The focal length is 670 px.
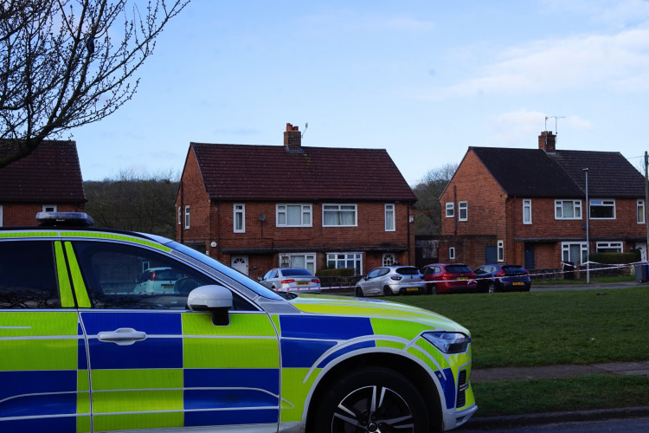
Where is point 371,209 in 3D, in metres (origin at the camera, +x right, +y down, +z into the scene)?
(2.81, -0.44, 40.03)

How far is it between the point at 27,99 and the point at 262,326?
15.1 feet

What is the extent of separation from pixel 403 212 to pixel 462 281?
12.5 m

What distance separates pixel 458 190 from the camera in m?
48.9

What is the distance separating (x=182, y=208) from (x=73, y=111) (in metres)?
35.4

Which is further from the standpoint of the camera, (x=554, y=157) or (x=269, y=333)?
(x=554, y=157)

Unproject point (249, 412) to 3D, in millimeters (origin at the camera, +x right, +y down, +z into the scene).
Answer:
(-488, 1278, 4379)

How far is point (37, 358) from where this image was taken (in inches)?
162

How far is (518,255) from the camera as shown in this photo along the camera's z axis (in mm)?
42469

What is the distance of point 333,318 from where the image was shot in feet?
15.2

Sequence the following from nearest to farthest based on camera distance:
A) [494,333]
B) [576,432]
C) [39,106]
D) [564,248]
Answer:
[576,432]
[39,106]
[494,333]
[564,248]

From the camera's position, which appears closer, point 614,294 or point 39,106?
point 39,106

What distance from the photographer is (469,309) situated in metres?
17.4

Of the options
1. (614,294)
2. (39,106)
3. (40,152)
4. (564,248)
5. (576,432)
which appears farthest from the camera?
(564,248)

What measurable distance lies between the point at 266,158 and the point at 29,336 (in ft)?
120

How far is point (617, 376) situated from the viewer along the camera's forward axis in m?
8.07

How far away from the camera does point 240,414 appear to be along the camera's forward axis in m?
4.37

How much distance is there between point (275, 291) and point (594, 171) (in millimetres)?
45561

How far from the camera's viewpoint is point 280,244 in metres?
38.0

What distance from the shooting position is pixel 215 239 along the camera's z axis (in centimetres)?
3669

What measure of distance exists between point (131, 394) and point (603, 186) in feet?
151

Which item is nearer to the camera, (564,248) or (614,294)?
(614,294)

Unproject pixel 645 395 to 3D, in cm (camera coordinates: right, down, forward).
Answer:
(343, 191, 719)
